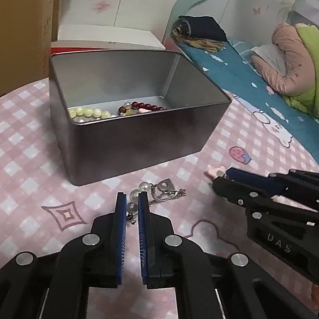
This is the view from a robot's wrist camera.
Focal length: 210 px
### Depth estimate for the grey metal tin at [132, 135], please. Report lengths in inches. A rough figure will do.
6

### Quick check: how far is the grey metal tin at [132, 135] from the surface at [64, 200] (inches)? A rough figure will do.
3

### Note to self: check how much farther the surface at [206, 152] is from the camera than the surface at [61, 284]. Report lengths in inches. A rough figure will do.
7

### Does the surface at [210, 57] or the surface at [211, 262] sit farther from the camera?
surface at [210, 57]

